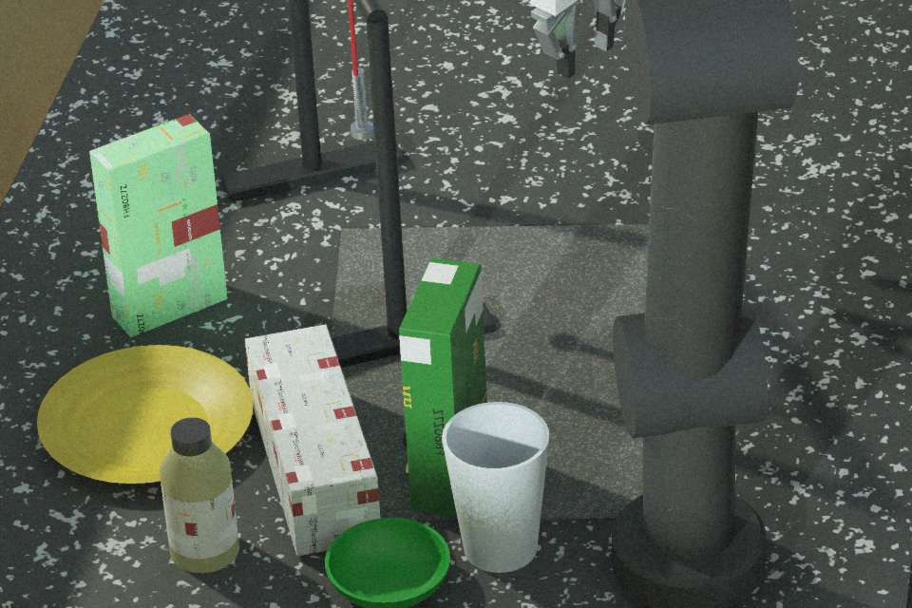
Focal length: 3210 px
> Can you see whether the bowl @ 388,562 or point 104,75 is farther from the camera?
(A) point 104,75 (B) the bowl @ 388,562
A
> Can you see whether the box @ 160,224 or point 628,326 is farther from the camera?
(A) point 628,326 (B) the box @ 160,224
B
> Work out how far the plate @ 139,409 is from the camera's viewpoint.
(A) 1.48 meters (B) 2.61 meters
B
> how far between the bowl @ 388,562 and the box @ 160,224
(A) 0.72 meters (B) 1.38 meters (C) 2.65 meters (D) 0.38 meters
D
